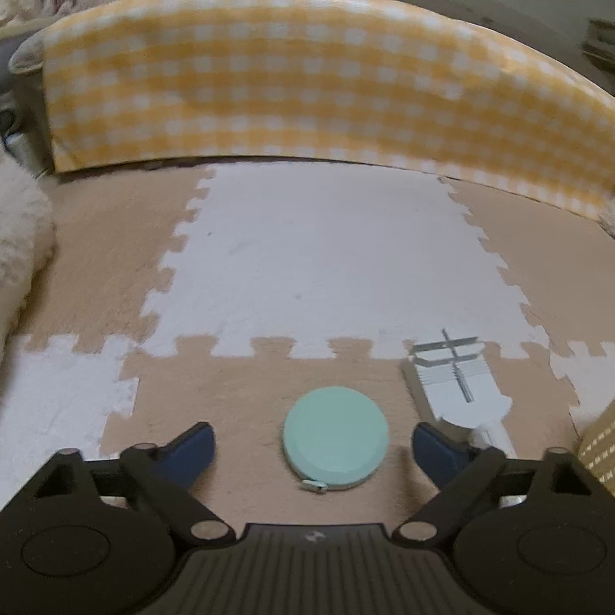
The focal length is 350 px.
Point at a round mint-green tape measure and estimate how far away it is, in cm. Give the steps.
Position in the image: (334, 430)
Endpoints: (283, 442), (388, 433)
Apparent span = sqrt((388 - 283)**2 + (442 - 433)**2) = 105 px
Real span ~ 5.0 cm
Distance = focal length * real span / apparent span = 350 * 5.0 / 105 = 16.7 cm
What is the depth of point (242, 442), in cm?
16.8
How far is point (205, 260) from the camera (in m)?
0.255
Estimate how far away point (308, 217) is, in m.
0.305
